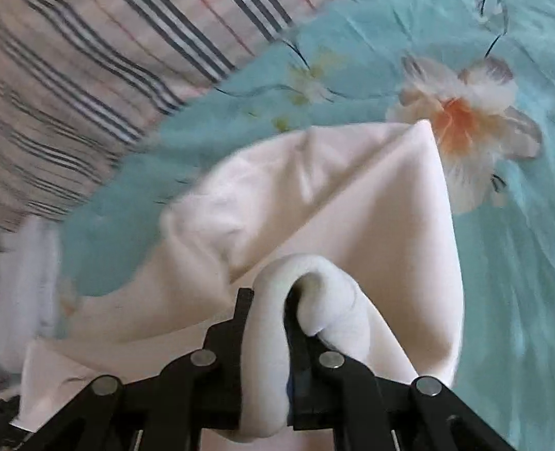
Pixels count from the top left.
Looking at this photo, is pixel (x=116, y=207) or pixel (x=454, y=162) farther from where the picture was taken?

pixel (x=116, y=207)

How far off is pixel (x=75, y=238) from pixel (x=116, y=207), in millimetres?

167 mm

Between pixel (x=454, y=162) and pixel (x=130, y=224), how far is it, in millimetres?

356 mm

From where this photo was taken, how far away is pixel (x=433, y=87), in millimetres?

168 mm

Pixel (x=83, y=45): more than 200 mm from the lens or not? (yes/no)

yes

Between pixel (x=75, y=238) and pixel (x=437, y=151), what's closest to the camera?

pixel (x=437, y=151)

